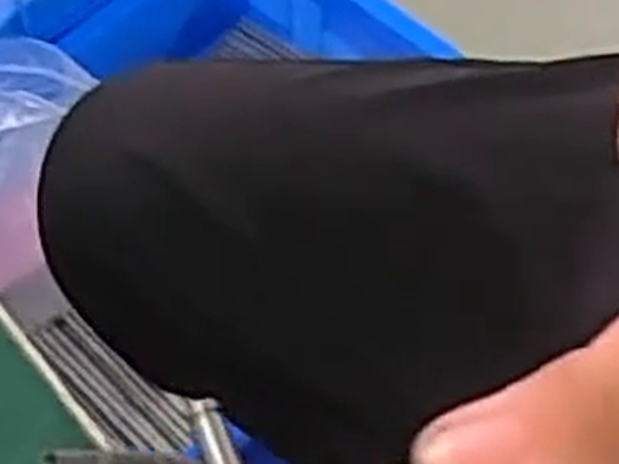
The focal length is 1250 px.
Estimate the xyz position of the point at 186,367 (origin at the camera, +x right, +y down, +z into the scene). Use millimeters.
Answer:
(-48, 52, 487)

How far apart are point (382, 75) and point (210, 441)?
0.307 meters

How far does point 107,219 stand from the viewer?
0.450 meters

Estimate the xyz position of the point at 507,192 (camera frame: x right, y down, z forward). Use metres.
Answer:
(0.067, -0.014, 0.435)

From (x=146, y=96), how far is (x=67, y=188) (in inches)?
2.02

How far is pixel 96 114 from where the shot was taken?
48.2 centimetres

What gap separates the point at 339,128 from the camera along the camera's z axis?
0.448 m

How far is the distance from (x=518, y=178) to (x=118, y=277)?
0.485 ft

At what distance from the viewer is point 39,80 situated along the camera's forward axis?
0.702m

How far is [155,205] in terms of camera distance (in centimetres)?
45.0

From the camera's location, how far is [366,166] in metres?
0.442

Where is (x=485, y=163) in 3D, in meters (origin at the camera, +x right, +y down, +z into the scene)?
(0.060, -0.024, 0.439)

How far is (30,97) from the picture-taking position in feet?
2.290

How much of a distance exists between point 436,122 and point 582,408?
29.6 cm

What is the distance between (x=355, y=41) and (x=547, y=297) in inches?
20.29

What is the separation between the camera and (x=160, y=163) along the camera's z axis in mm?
456

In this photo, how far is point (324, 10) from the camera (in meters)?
0.917
